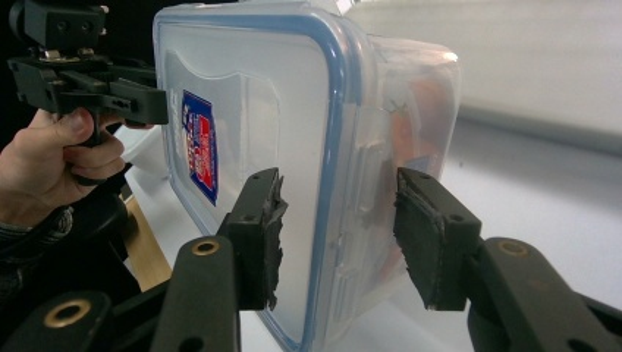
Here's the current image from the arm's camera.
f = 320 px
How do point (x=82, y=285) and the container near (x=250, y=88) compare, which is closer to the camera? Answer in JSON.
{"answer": "container near (x=250, y=88)"}

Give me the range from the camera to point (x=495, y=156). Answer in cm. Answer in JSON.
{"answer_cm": 22.2}

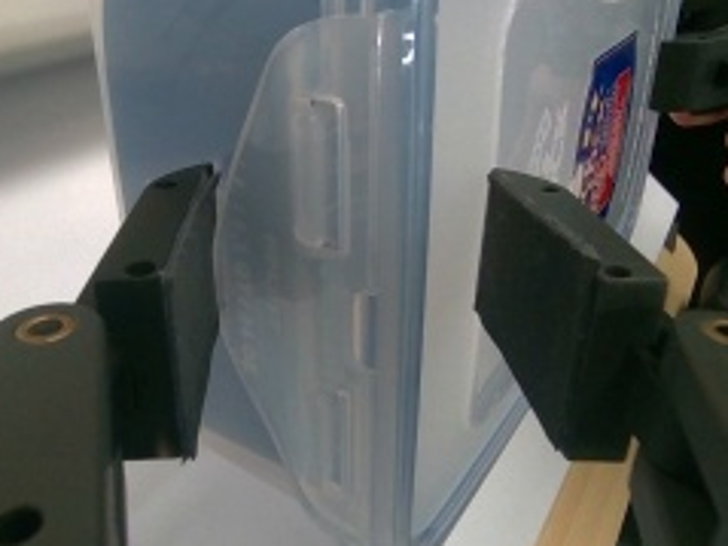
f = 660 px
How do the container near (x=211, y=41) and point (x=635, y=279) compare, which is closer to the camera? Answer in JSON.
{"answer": "point (x=635, y=279)"}

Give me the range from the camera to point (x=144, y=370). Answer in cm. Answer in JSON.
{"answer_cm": 8.0}

